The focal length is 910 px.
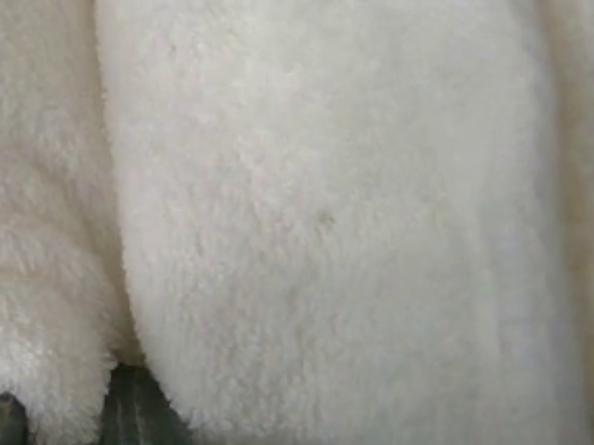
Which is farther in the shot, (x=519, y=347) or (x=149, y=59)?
(x=149, y=59)

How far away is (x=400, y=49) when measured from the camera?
9.2cm

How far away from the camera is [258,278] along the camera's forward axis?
116 mm

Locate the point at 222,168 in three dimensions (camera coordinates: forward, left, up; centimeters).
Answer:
(12.2, 1.0, 0.7)

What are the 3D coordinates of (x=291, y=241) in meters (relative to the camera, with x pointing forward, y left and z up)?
(0.114, 0.001, -0.002)

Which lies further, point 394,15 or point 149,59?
point 149,59

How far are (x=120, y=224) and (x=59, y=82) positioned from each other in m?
0.027

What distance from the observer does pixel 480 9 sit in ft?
0.270

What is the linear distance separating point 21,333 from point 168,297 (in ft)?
0.072

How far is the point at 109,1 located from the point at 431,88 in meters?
0.073

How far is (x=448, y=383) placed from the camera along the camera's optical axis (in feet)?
0.313

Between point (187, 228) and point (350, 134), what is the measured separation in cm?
3.0

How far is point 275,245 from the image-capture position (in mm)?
116

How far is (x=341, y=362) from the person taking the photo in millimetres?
107

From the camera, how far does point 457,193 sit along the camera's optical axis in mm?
88

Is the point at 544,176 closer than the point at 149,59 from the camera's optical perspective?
Yes

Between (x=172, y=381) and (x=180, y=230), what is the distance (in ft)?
0.068

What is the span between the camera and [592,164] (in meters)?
0.081

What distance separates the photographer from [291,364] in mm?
112

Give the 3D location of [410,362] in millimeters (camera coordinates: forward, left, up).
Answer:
(100, -12, -15)
